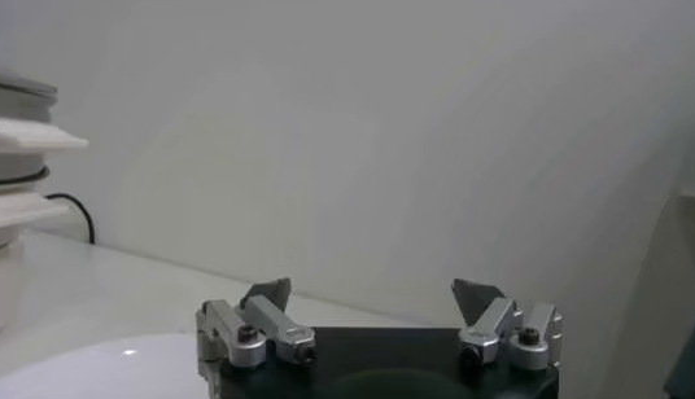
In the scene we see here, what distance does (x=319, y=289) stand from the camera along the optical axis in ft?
2.180

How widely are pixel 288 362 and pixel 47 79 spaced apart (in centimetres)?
74.1

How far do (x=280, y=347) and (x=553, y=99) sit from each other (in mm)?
593

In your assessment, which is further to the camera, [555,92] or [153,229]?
[153,229]

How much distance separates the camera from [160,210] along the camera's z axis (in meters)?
0.674

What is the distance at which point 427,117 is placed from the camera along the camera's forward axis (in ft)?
2.038

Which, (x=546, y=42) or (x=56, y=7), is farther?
(x=56, y=7)

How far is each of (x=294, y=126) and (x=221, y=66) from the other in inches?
5.71

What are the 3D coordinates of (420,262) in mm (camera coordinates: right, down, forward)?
(112, 95, 648)

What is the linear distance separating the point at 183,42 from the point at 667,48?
2.311ft

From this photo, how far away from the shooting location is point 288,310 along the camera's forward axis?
0.590 m

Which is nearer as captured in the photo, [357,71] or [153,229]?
[357,71]

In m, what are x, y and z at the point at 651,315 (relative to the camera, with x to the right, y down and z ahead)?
(0.456, 0.174, 0.630)

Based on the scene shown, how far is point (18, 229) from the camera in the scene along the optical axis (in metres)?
0.386

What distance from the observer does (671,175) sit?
60.5cm

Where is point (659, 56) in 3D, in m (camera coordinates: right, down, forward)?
(0.441, -0.203, 0.583)

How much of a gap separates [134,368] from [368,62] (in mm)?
477

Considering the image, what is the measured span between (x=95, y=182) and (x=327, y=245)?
38.6 centimetres

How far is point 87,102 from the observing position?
2.195 ft

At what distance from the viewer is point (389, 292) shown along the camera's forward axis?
0.657m

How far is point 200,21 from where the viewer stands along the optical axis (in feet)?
2.084
